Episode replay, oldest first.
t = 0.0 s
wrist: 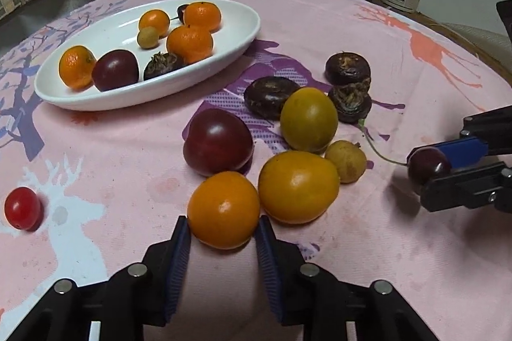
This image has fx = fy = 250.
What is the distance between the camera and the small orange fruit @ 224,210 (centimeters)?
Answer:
Roughly 10.3cm.
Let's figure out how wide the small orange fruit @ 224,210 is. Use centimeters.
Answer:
Roughly 3.2cm.
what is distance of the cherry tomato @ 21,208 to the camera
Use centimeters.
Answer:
Roughly 12.5cm.
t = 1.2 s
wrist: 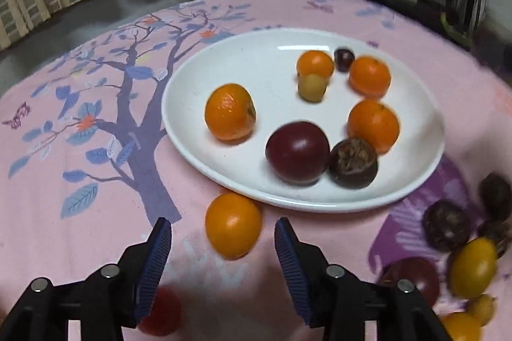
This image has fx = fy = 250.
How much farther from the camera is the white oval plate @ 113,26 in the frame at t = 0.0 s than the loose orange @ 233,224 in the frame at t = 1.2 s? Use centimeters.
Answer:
16.8cm.
